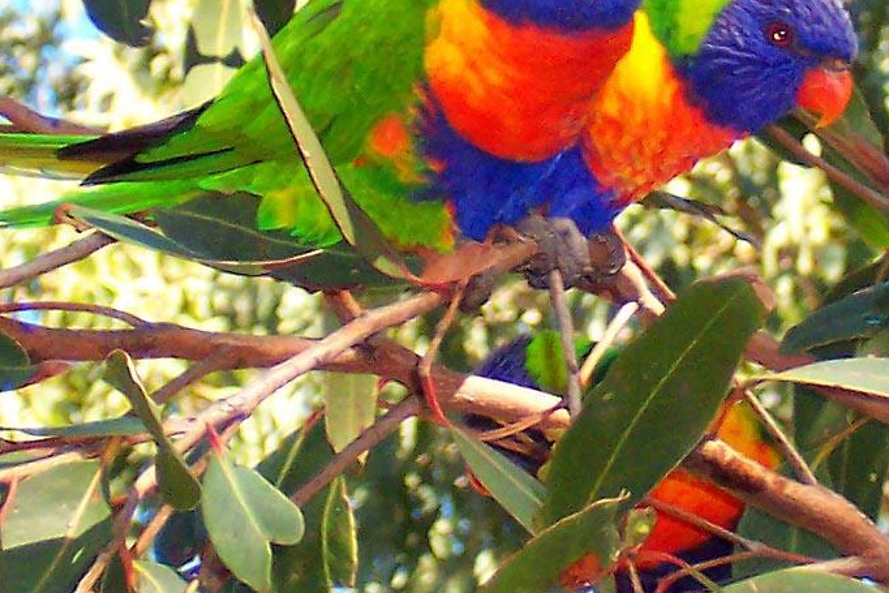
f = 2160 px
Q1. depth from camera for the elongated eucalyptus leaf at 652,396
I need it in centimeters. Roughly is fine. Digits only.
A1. 52

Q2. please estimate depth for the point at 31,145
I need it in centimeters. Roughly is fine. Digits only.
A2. 70

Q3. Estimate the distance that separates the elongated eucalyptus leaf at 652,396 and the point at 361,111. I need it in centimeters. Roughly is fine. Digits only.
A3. 21

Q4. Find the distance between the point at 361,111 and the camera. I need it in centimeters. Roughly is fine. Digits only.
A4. 70

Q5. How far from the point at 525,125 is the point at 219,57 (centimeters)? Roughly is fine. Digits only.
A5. 15

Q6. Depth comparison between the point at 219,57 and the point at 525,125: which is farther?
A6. point at 219,57

